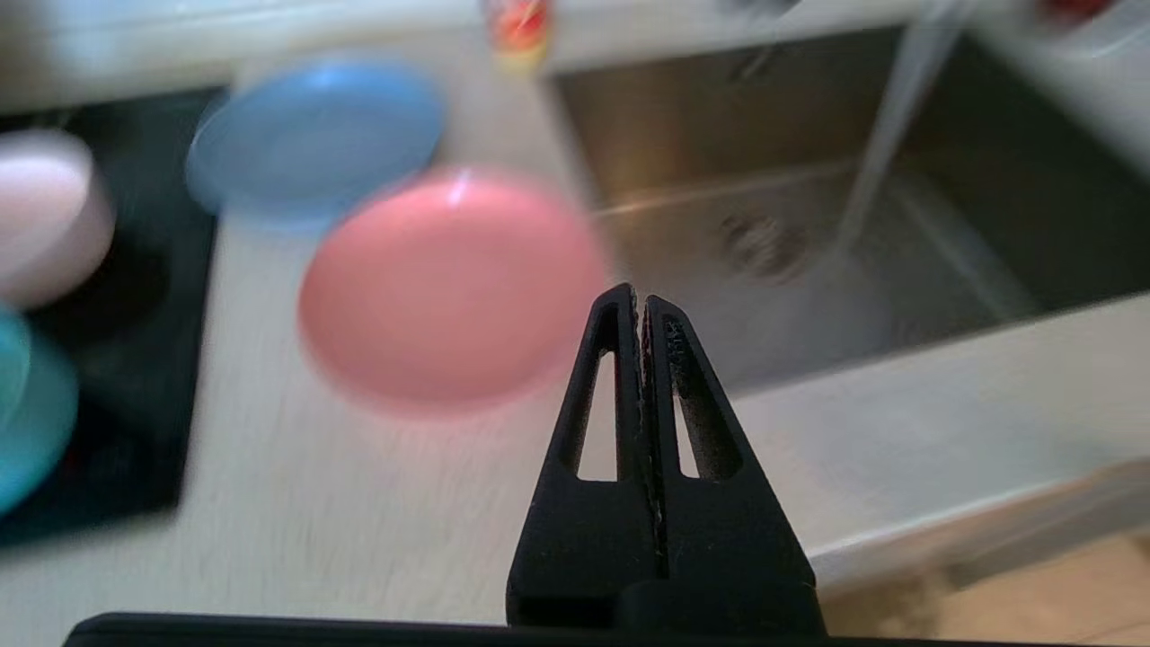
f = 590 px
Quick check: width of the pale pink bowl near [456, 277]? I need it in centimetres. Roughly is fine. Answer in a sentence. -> The pale pink bowl near [456, 277] is roughly 21 cm across.
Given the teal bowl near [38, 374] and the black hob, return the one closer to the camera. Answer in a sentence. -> Out of the teal bowl near [38, 374] and the black hob, closest to the camera is the teal bowl.
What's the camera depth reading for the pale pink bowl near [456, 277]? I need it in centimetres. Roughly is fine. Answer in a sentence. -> Relative to the camera, the pale pink bowl near [456, 277] sits at a depth of 43 cm.
